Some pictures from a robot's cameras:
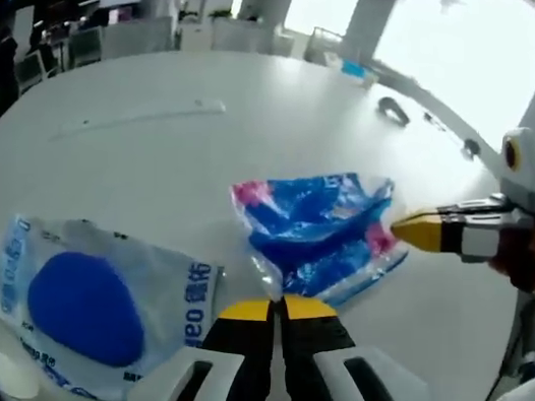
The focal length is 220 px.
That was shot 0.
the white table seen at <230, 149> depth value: 25 cm
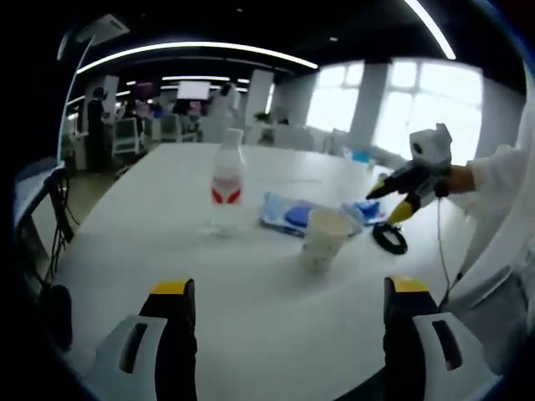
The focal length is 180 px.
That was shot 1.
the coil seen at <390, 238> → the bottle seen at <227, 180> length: 40 cm
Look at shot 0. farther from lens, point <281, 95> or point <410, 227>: Point <281, 95>
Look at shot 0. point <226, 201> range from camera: 20 cm
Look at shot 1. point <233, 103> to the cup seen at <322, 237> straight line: 272 cm
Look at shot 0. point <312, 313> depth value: 8 cm
